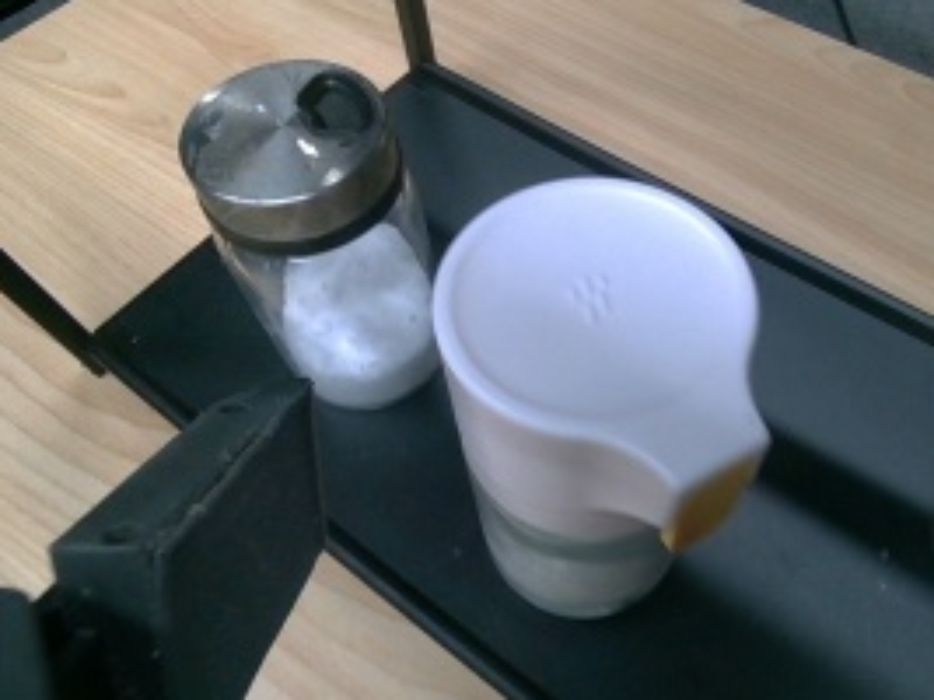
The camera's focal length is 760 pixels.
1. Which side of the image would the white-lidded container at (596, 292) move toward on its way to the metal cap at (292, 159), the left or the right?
left
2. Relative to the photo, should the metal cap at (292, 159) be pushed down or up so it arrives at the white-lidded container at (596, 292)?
down
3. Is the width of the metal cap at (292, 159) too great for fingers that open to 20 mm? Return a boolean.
true
